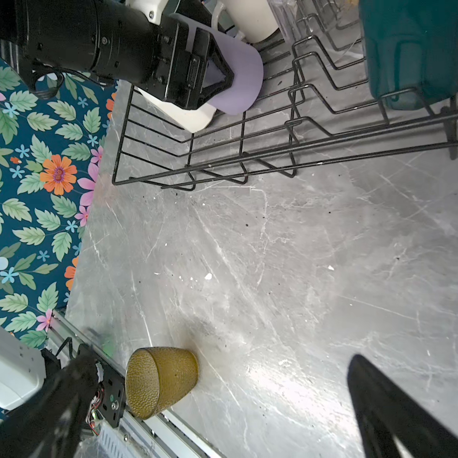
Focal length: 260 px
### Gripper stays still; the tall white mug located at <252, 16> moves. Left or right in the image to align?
left

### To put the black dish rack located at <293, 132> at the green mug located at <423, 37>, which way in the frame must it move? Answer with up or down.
up

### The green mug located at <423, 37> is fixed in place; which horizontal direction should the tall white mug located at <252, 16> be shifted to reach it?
right

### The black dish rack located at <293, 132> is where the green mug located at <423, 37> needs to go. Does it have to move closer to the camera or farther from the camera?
farther

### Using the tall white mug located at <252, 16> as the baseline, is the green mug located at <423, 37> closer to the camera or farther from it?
closer

